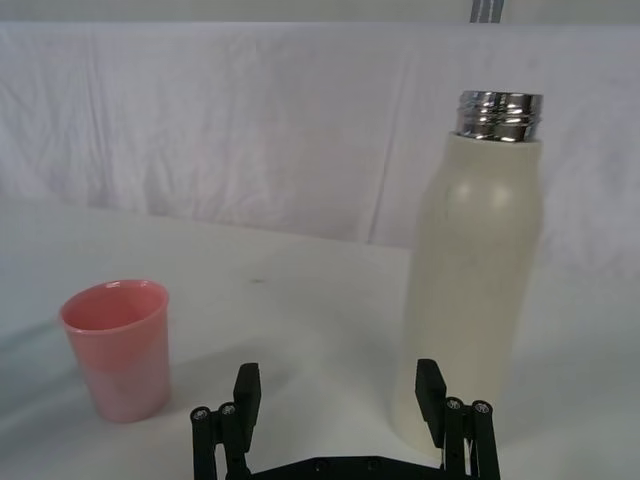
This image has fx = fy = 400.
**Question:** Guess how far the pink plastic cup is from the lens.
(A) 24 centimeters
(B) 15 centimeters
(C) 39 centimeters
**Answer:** (A) 24 centimeters

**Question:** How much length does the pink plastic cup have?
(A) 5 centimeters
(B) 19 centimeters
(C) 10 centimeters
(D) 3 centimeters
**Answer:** (C) 10 centimeters

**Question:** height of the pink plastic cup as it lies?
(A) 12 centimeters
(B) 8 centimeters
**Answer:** (B) 8 centimeters

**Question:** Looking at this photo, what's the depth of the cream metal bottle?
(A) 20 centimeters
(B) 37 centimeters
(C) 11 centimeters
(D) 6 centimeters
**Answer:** (A) 20 centimeters

